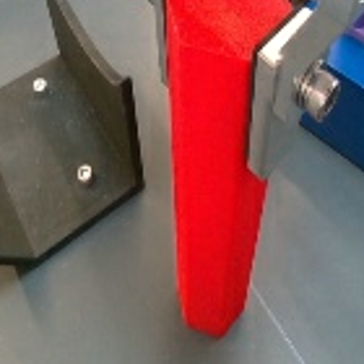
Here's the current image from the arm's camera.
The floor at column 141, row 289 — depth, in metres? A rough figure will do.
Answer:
0.25
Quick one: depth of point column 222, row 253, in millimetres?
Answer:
174
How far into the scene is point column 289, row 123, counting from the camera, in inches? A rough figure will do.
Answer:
5
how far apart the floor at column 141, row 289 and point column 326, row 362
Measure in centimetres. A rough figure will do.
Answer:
11
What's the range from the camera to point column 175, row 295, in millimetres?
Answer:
243
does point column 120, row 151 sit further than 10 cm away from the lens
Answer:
Yes.
